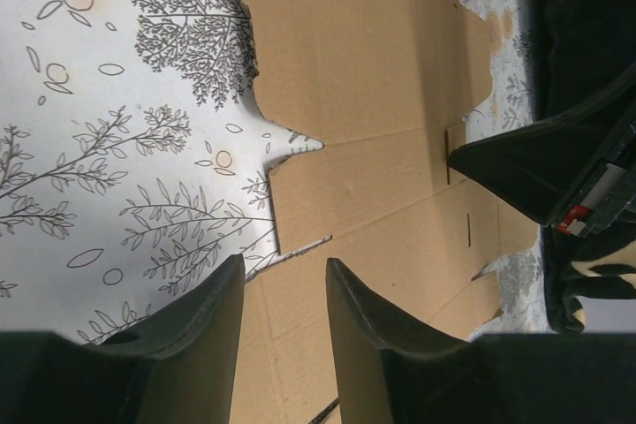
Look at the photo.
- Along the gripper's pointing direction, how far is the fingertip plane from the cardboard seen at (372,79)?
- 0.122 meters
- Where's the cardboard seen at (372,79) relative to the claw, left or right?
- right
